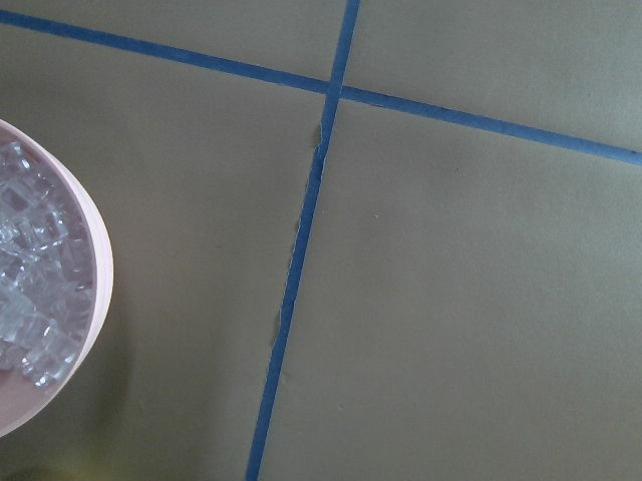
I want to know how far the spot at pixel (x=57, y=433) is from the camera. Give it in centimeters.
Approx. 35.7 cm.

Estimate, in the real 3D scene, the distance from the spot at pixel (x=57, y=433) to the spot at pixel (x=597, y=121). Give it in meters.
Approx. 0.492 m.

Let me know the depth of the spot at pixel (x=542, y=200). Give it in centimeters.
Approx. 37.2 cm.

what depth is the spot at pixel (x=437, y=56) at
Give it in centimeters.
Approx. 36.7 cm.

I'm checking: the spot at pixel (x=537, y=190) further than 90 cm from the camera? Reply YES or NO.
NO.

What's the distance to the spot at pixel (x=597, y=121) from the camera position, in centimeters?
Approx. 37.3 cm.

